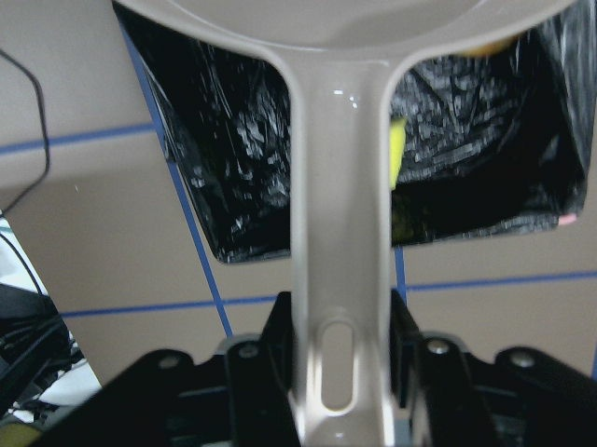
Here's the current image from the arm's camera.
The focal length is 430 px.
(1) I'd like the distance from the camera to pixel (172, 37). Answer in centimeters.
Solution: 39.8 centimeters
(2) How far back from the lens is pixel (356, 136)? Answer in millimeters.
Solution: 151 millimeters
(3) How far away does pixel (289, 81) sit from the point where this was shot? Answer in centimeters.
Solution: 14.6 centimeters
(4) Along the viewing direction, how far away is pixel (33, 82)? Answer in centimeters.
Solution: 46.4 centimeters
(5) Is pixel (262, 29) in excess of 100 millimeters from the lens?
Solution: Yep
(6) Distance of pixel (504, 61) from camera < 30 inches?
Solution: Yep
